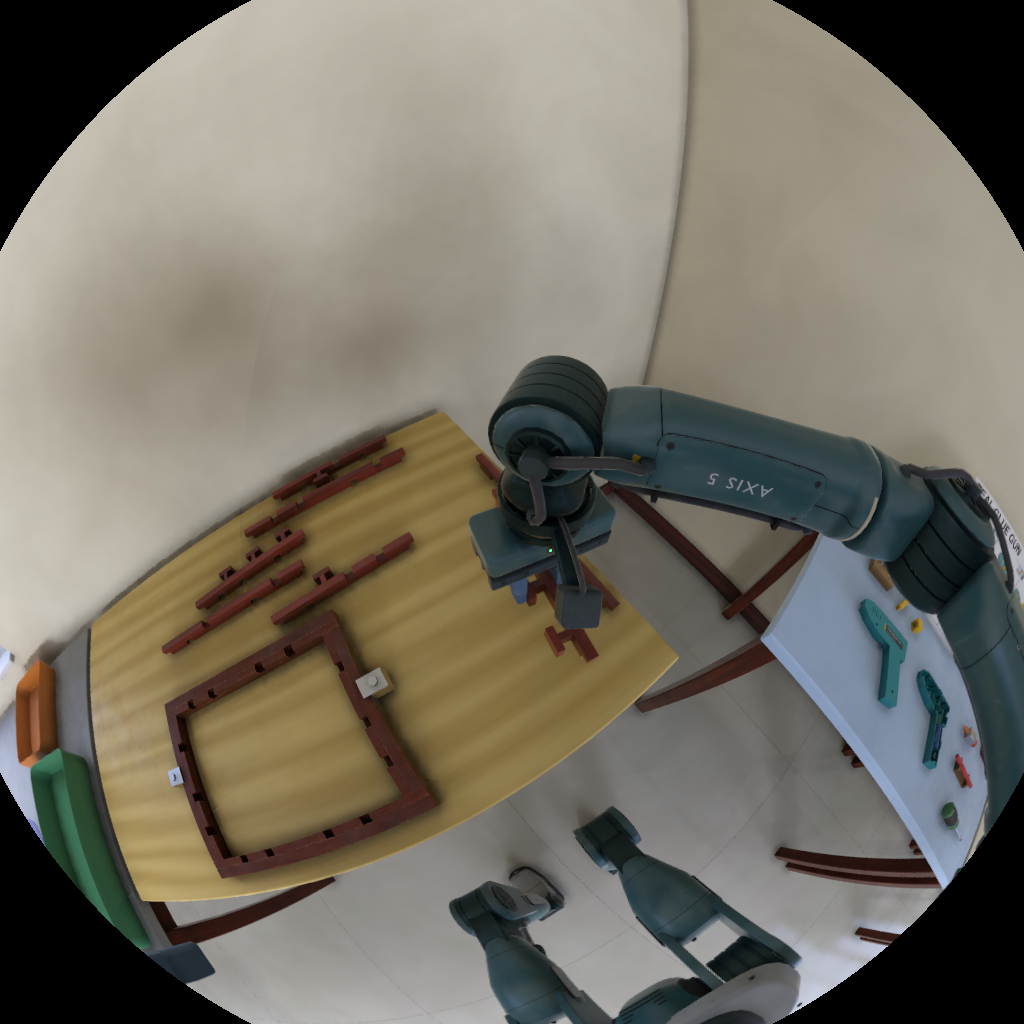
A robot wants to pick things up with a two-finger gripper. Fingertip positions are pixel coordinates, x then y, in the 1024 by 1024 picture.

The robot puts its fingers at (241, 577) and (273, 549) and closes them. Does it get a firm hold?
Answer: No

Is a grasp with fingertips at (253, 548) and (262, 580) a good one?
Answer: Yes

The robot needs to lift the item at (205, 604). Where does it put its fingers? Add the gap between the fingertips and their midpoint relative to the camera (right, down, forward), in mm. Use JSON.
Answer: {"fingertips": [[233, 561], [245, 593]], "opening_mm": 77, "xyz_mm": [-435, 104, 426]}

